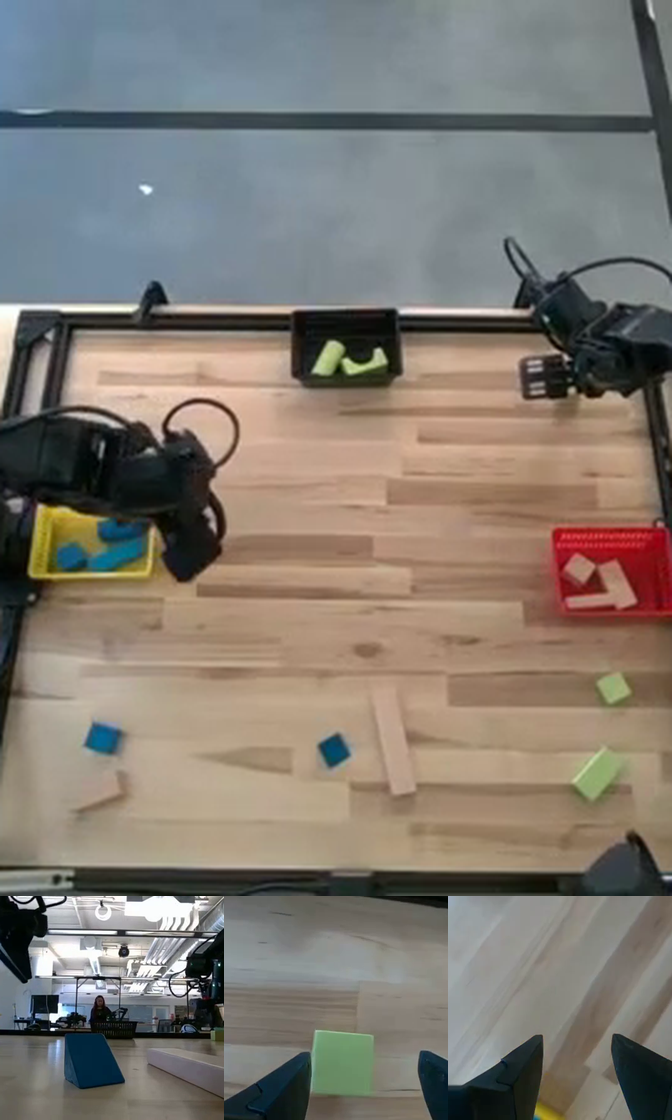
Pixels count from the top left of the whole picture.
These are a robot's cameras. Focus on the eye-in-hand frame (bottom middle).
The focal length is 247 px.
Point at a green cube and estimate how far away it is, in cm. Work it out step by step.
Pixel: (343, 1062)
Opposite edges: (341, 1095), (343, 1032)
Size in pixels = √((343 − 341)² + (1095 − 1032)²) = 63 px
Actual size ≈ 3.1 cm
Distance = focal length × actual size ÷ size in pixels = 247 × 3.1 ÷ 63 = 12.2 cm
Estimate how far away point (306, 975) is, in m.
0.150
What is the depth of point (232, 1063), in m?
0.141
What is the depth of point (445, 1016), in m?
0.162
